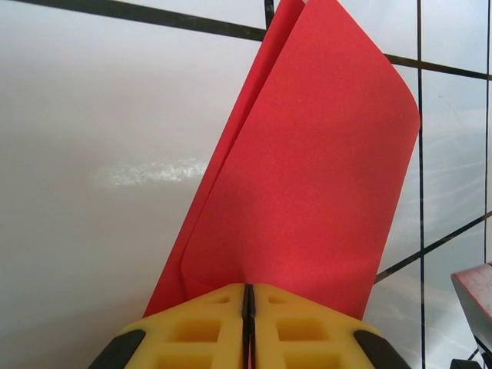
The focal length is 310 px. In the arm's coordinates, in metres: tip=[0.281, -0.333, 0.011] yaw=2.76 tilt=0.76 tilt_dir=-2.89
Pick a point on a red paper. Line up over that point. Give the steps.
Red paper: at (290, 213)
Spot straight below the gripper: (242, 293)
Gap right in the image ≈ 0.017 m
Gap up in the image ≈ 0.025 m
Image right, in the arm's axes = (cos(yaw), sin(yaw)) = (cos(2.76), sin(2.76)) = (-0.928, 0.372)
Image up, in the arm's axes = (-sin(yaw), cos(yaw)) = (-0.372, -0.928)
Move = gap right × image right + gap up × image up = 0.017 × (-0.928, 0.372) + 0.025 × (-0.372, -0.928) = (-0.025, -0.017) m
Target = tip + move = (0.281, -0.333) + (-0.025, -0.017) = (0.256, -0.350) m
Distance to move = √((-0.025)² + (-0.017)²) = 0.030 m
Lined up already (within 0.02 m)? 0.030 ≥ 0.02, so no
